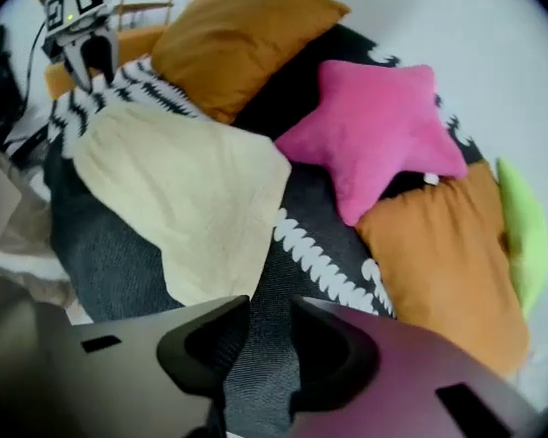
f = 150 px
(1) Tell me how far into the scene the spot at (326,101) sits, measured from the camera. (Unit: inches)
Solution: It's 9.1 in away.
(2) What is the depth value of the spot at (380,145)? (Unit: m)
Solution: About 0.200 m from the camera.
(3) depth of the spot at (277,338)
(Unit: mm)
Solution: I'd say 156 mm.
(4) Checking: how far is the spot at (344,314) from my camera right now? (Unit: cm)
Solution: It's roughly 7.7 cm from the lens.
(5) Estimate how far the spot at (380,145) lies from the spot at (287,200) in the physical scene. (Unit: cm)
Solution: Around 17.4 cm, point to point.
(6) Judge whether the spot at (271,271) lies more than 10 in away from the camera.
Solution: no
